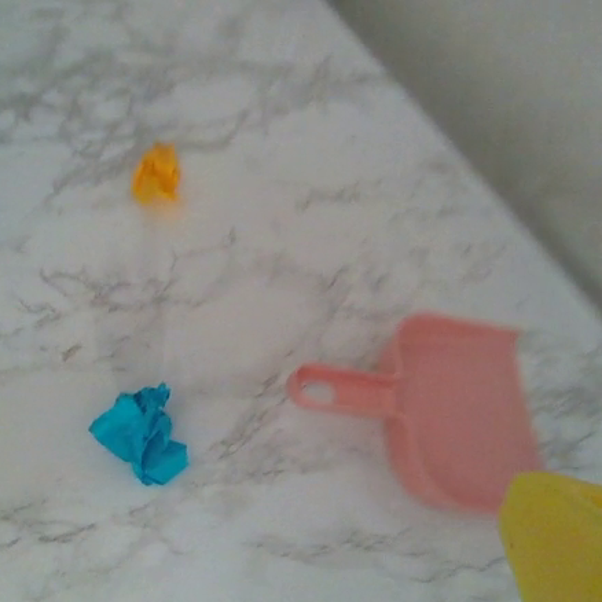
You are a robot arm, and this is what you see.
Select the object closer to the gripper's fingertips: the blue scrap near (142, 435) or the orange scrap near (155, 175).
blue scrap
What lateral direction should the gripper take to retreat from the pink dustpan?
left
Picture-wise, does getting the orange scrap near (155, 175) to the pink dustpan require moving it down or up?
down
